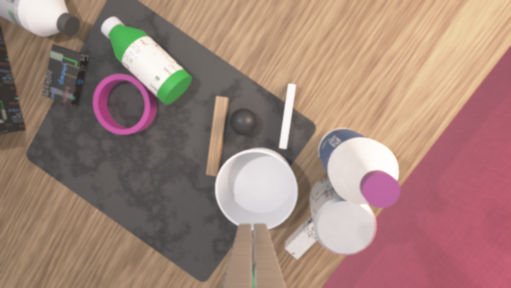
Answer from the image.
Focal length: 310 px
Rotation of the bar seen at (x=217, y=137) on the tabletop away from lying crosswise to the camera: 81 deg
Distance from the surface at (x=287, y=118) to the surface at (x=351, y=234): 177 mm
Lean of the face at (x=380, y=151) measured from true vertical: 27 deg
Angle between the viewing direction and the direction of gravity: 10 deg
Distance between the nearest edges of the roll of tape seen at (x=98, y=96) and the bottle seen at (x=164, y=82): 5 mm
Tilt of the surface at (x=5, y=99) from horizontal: 90 deg
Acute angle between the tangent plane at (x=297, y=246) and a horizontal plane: 0 deg
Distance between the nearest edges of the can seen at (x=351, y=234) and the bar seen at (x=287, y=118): 72 mm
